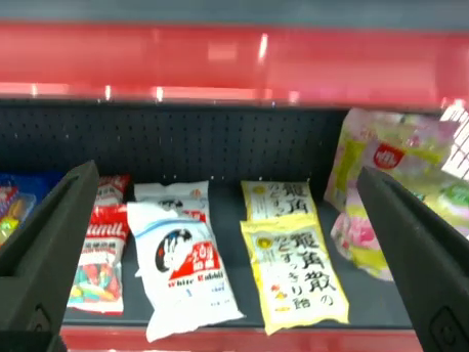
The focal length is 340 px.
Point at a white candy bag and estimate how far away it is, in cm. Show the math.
Position in the image: (188, 292)
Edge pixels: (165, 209), (195, 328)
Span in pixels = √((195 − 165)² + (328 − 209)²) = 123 px
Physical span ≈ 15.7 cm
Depth = focal length × physical span / span in pixels = 340 × 15.7 / 123 = 43.4 cm
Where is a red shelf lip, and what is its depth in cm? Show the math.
Position in the image: (259, 64)
Edge pixels: (205, 100), (206, 25)
Span in pixels = √((206 − 205)² + (100 − 25)²) = 75 px
Physical span ≈ 3.5 cm
Depth = focal length × physical span / span in pixels = 340 × 3.5 / 75 = 15.9 cm
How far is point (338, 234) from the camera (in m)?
0.491
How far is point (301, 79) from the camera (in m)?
0.168
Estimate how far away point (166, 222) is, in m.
0.452
